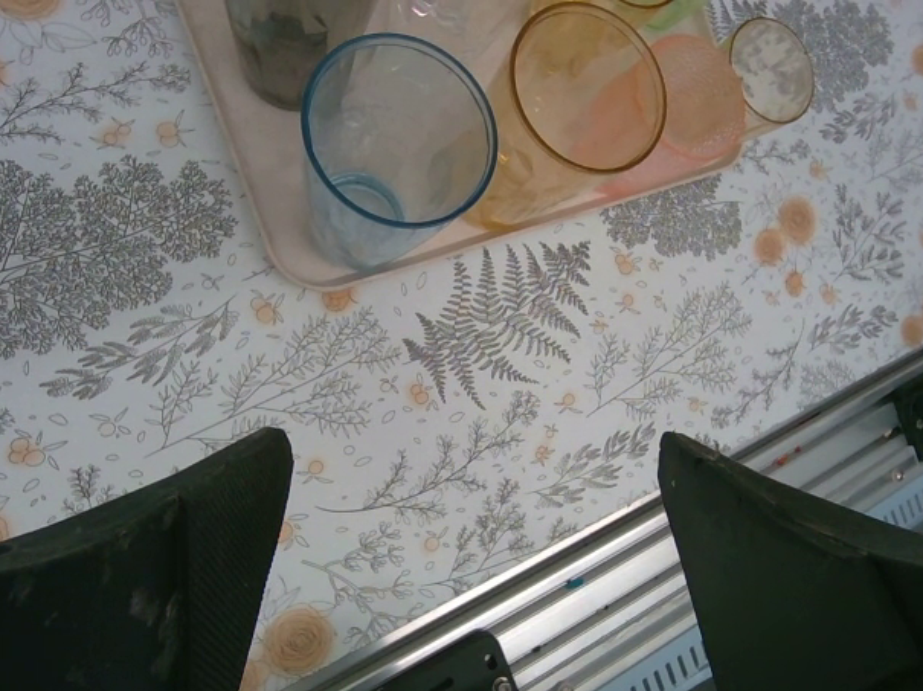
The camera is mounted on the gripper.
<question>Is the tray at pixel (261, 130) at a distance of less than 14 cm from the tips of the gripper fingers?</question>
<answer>no</answer>
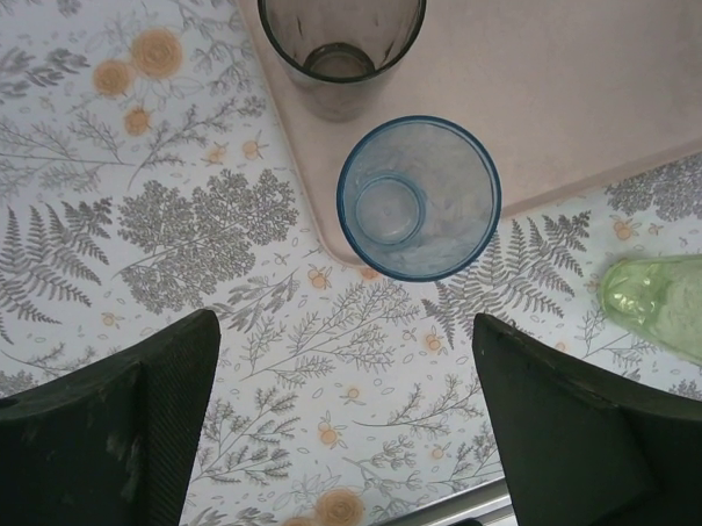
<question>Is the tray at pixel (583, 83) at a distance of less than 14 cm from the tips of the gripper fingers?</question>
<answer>no</answer>
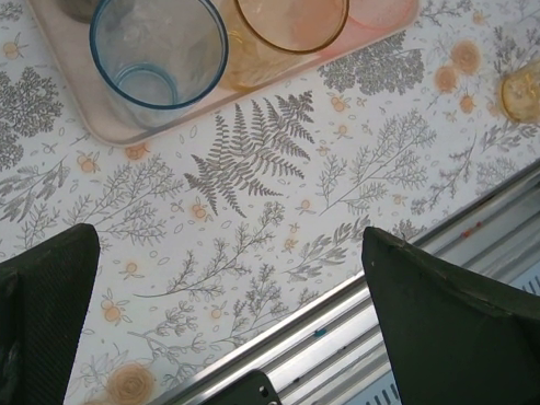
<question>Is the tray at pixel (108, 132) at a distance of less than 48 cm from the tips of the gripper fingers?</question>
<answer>yes</answer>
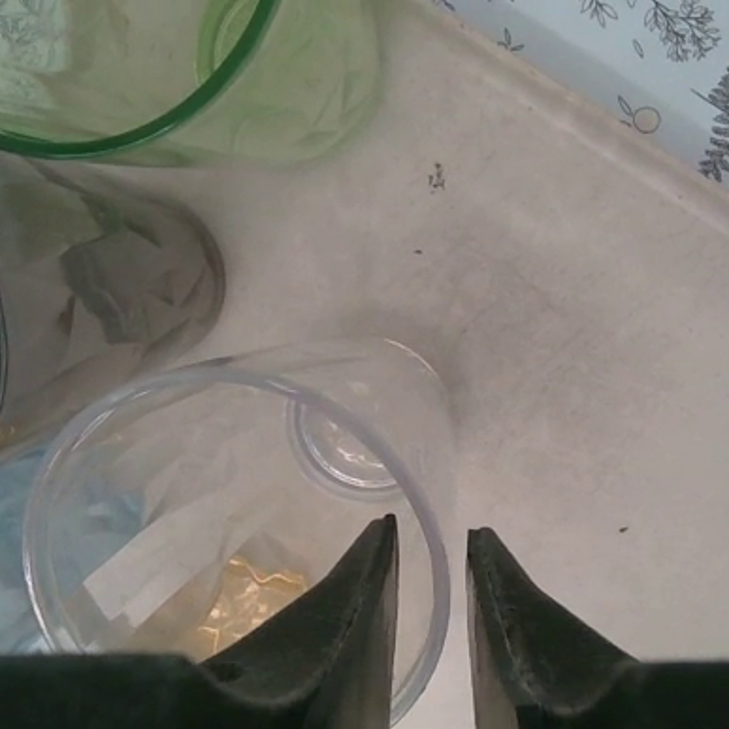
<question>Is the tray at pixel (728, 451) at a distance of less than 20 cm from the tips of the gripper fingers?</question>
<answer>yes</answer>
